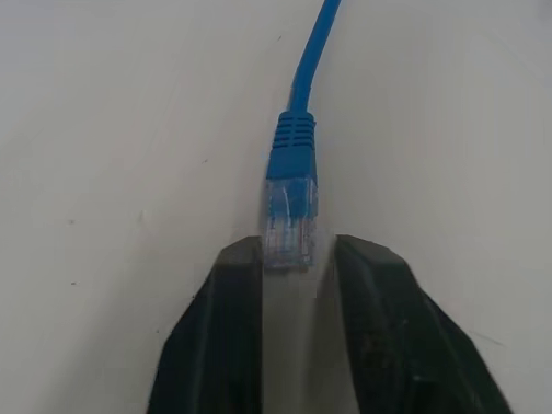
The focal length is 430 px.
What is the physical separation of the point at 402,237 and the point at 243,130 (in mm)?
51

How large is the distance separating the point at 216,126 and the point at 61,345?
0.068m

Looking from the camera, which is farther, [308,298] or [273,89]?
[273,89]

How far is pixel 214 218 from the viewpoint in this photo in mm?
110

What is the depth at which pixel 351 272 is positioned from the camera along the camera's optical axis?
8.1 cm

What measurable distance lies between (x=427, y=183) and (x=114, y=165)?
0.276 ft

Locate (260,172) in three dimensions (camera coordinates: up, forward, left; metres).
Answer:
(0.009, 0.114, 0.004)

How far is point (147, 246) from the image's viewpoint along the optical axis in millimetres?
108

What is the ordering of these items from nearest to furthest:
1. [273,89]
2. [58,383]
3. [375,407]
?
[375,407], [58,383], [273,89]

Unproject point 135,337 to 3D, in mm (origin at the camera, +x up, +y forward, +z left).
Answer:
(-30, 99, 33)

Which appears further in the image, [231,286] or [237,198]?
[237,198]

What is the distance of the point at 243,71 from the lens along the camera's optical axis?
0.128 metres

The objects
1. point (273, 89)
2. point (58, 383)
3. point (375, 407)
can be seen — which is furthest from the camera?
point (273, 89)

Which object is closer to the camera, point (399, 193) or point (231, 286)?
point (231, 286)

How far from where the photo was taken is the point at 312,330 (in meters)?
0.095

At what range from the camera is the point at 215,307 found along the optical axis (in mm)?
72

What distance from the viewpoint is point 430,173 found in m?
0.115

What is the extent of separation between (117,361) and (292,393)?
4.0 cm

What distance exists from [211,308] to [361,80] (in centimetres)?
8.4

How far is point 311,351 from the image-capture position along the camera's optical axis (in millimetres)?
93

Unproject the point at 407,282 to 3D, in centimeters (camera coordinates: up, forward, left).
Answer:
(-1.3, 7.3, -2.2)

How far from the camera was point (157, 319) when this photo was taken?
100mm

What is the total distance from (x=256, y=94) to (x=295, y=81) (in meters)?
0.012
